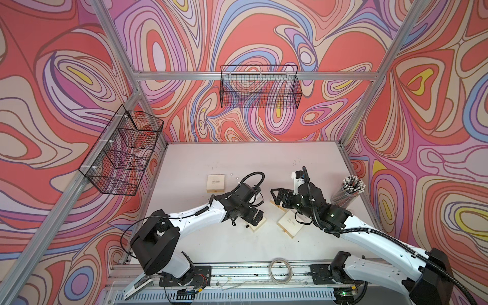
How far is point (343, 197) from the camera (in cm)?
86.9
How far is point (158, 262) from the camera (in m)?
0.423
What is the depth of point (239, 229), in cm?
87.9
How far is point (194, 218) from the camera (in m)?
0.503
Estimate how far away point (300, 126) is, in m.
1.171
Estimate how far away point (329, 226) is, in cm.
54.6
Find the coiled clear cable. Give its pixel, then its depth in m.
(287, 262), 0.762 m
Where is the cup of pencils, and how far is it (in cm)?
(350, 187), 80.6 cm
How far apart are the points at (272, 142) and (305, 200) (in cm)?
71.5
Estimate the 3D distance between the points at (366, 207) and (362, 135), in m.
0.402
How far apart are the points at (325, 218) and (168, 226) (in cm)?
44.0
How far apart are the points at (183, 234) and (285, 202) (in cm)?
36.7
